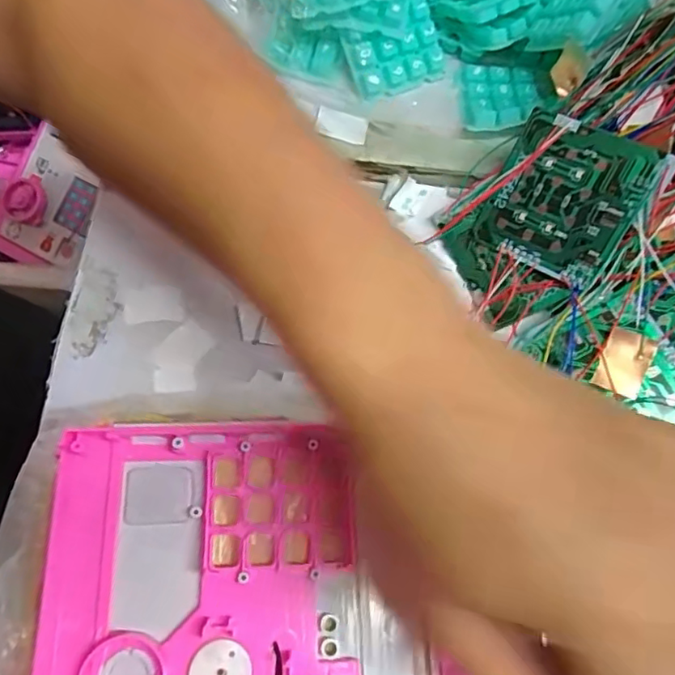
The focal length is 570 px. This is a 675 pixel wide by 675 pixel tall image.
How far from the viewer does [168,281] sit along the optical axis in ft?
0.997

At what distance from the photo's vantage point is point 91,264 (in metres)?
0.306

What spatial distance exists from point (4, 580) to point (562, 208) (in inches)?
11.67

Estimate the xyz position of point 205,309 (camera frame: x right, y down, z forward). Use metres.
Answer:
(-0.069, -0.015, 0.300)

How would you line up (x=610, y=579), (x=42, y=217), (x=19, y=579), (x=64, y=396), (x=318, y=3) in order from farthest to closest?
1. (x=42, y=217)
2. (x=318, y=3)
3. (x=64, y=396)
4. (x=19, y=579)
5. (x=610, y=579)

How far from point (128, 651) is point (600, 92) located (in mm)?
328

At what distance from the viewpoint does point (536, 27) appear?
0.328 m

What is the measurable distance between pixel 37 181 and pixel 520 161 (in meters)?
0.537

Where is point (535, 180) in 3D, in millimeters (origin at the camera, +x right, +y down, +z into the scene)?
(102, -81, 296)

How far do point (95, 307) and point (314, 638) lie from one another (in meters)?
0.193

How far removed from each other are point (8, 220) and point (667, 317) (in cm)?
63.5

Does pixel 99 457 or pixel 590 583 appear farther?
pixel 99 457

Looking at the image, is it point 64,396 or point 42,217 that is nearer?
point 64,396

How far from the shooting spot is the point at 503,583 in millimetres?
135

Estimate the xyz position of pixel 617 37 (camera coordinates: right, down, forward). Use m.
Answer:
(0.140, -0.150, 0.289)

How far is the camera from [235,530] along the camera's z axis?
229 millimetres

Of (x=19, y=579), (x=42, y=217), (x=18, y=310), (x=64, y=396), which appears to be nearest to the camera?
(x=19, y=579)

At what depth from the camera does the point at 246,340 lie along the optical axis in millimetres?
297

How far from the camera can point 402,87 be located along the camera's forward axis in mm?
346

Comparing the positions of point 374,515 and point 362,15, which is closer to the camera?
point 374,515

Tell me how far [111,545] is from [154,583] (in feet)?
0.075

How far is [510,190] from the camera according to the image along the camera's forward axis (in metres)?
0.301

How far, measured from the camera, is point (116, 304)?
11.72 inches
